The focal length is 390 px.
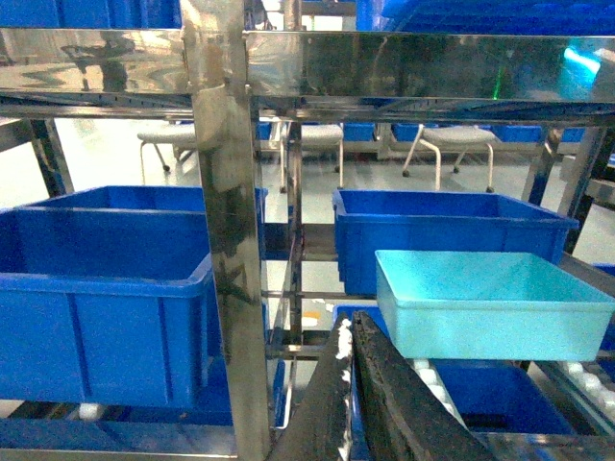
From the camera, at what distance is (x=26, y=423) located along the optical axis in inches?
18.16

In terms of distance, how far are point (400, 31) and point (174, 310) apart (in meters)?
0.350

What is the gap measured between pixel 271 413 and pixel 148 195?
2.849ft

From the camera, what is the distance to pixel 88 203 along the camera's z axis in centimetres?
100.9

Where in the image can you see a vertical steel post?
(231,239)

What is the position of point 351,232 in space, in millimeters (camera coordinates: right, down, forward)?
(76, -12, 787)

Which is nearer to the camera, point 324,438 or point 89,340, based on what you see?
point 324,438

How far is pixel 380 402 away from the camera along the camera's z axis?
0.256ft

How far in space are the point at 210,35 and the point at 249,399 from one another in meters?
0.313

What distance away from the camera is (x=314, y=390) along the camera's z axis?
71 mm

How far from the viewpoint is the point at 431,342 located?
0.576 meters

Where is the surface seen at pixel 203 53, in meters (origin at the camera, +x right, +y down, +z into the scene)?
(-0.071, -0.120, 0.249)

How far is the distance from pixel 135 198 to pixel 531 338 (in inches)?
40.24

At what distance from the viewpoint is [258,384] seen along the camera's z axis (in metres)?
0.366

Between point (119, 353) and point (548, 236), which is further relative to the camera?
point (548, 236)

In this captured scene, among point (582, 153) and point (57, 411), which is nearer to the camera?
point (57, 411)

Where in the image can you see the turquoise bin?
(489, 303)

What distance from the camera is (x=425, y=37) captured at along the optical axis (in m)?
0.257

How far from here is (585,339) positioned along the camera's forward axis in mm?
572
